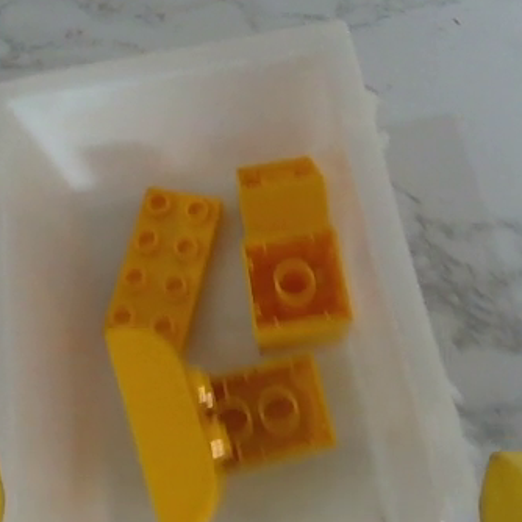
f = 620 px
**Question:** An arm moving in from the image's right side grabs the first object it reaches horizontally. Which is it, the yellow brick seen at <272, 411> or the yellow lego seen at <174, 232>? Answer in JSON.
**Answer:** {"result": "the yellow brick"}

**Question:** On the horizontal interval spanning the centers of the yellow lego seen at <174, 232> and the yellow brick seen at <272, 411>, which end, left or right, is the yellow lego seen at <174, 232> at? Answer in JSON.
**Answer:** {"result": "left"}

